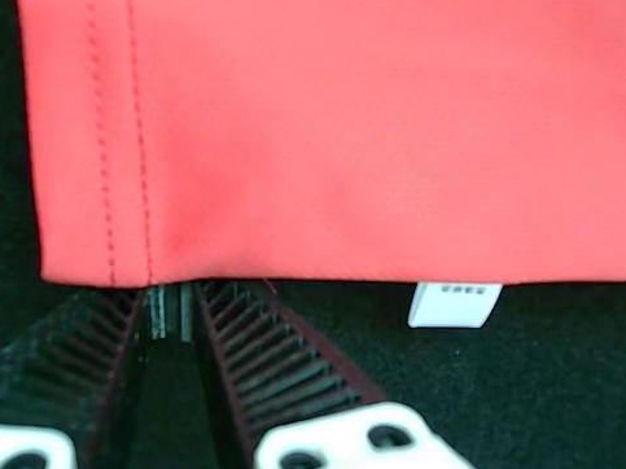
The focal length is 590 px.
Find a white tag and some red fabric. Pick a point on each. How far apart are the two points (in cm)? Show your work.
White tag: at (441, 305), depth ≈ 11.4 cm
Red fabric: at (306, 69), depth ≈ 10.4 cm
Gap across the image ≈ 5.2 cm
Depth gap = 11.4 − 10.4 = 1.0 cm
Distance = √(gap across the image² + depth gap²) = √(5.2² + 1.0²) = 5.3 cm
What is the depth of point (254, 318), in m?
0.101
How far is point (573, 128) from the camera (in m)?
0.112
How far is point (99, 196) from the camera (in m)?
0.101
